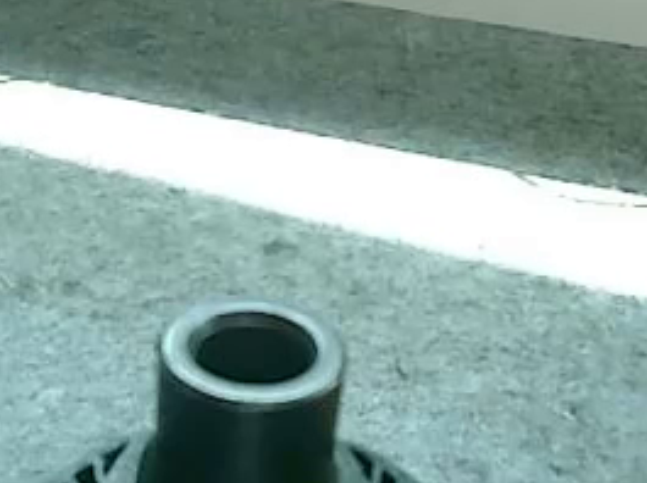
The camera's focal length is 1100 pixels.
Check if the spot at pixel (269, 420) is closer to camera than the spot at pixel (245, 240).
=> Yep.
How far do you reckon the spot at pixel (247, 96) is from the spot at pixel (494, 171)?
=> 10.1 cm.
Check if the spot at pixel (494, 171) is closer to camera than the spot at pixel (413, 315).
=> Nope.
Compute the depth of the spot at pixel (247, 96) in camera coordinates.
=> 42.0 cm.
In terms of distance from the camera, does the spot at pixel (211, 193) exceed the spot at pixel (606, 352)?
=> Yep.
Measure how far the spot at pixel (269, 420) and the spot at pixel (413, 315) are from each other.
=> 21.5 cm.
